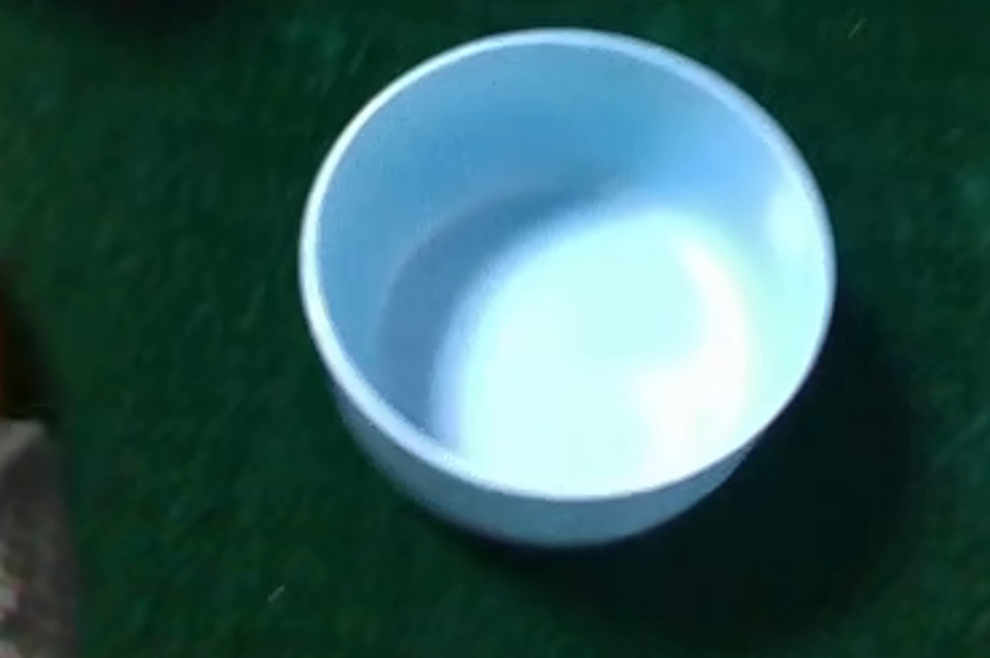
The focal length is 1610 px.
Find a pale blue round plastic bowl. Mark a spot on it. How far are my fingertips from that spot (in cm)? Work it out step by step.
Where the fingertips would meet: at (689, 531), depth ≈ 12.0 cm
Pale blue round plastic bowl: at (448, 469), depth ≈ 32.0 cm
Forward = object depth − fingertip depth = 32.0 − 12.0 = 20.0 cm
Right of the fingertips ≈ -4.0 cm
Down from the fingertips ≈ 3.9 cm
Straight-line distance = √(forward² + right² + down²) = √(20.0² + (-4.0)² + 3.9²) = 20.8 cm
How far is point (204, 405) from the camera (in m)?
0.379
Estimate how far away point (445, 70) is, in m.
0.374
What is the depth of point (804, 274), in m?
0.364
